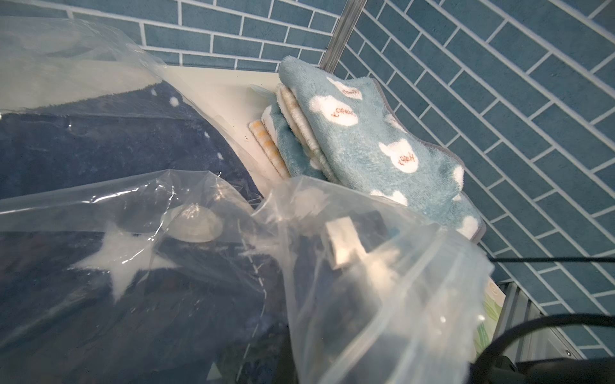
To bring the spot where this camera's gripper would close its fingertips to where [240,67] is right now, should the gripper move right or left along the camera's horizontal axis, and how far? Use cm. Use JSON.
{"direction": "left", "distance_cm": 14.8}

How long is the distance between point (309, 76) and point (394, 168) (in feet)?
0.561

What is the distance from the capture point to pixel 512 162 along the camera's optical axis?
0.433m

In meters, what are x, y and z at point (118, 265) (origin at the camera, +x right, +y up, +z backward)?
(-0.144, -0.046, -0.169)

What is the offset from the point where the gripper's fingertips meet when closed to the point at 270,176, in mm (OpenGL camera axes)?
(-51, 92, -259)

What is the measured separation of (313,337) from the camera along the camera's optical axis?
0.496 ft

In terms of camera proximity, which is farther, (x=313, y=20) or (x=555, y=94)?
(x=313, y=20)

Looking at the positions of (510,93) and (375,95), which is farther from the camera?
(510,93)

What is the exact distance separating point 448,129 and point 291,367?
59.0 centimetres

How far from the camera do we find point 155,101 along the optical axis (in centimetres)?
29.2

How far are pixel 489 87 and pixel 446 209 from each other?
0.304 metres

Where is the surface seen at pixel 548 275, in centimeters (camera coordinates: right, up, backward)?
(51.5, -13.8, -44.5)

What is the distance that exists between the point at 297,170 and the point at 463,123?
0.405 meters

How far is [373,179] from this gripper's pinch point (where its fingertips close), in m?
0.221

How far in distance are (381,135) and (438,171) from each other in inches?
3.96

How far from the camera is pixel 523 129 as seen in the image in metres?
0.409

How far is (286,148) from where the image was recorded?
343mm

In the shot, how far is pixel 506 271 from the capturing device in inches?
19.53

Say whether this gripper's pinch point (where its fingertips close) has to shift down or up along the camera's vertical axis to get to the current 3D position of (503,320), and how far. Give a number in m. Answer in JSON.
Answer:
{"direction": "down", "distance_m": 0.162}

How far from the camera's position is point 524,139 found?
1.349ft

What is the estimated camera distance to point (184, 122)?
287 millimetres

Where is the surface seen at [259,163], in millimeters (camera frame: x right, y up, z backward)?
(-71, 62, -359)

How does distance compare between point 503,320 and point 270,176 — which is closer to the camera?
point 270,176

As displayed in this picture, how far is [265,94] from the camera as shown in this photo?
475 millimetres

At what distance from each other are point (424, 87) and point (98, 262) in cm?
63.8

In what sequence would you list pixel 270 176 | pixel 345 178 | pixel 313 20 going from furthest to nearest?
pixel 313 20 → pixel 270 176 → pixel 345 178

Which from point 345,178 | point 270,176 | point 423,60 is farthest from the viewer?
point 423,60
